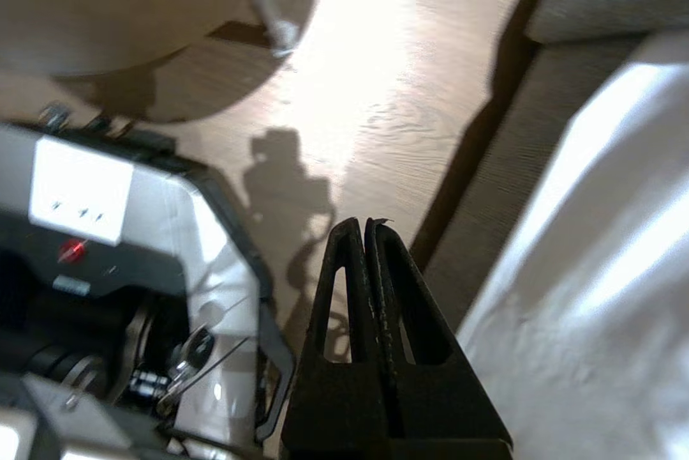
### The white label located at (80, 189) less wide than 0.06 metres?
No.

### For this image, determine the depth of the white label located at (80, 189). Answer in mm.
501

